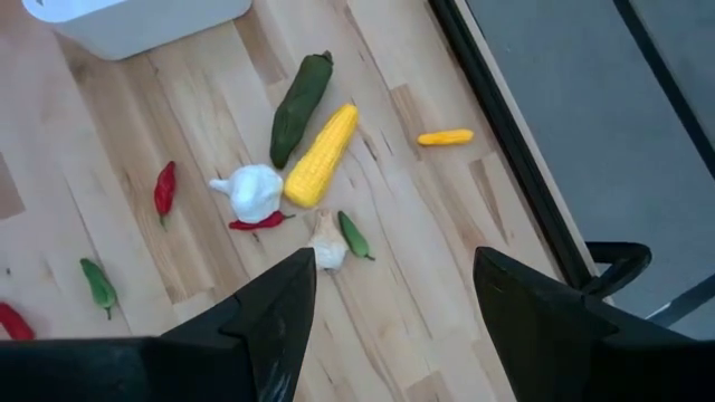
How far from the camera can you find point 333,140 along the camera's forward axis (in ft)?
1.226

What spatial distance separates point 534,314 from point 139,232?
392 mm

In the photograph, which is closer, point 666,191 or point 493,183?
point 493,183

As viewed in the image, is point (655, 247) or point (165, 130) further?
point (655, 247)

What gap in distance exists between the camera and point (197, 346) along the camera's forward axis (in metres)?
0.044

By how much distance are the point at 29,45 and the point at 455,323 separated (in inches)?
21.20

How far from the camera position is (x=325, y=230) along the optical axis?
367 mm

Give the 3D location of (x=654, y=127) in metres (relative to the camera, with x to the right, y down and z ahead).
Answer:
(1.203, -0.315, 1.478)

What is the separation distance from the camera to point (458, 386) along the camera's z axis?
0.392 metres

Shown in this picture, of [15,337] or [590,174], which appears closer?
[15,337]

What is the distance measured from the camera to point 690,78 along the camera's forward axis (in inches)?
60.54

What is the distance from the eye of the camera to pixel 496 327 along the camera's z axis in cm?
9.1

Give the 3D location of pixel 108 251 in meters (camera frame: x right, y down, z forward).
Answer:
(-0.254, 0.048, 0.359)

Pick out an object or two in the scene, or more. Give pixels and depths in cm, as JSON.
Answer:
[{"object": "dark green cucumber", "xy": [298, 106], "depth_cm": 37.4}, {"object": "yellow corn cob", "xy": [321, 156], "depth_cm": 36.7}, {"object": "smaller garlic", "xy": [327, 251], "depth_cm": 35.5}, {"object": "white garlic", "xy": [256, 192], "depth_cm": 33.8}]

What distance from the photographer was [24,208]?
1.159ft

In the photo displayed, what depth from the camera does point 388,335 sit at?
0.388 meters

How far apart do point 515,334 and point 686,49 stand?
6.974 feet

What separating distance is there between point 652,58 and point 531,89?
2.004ft
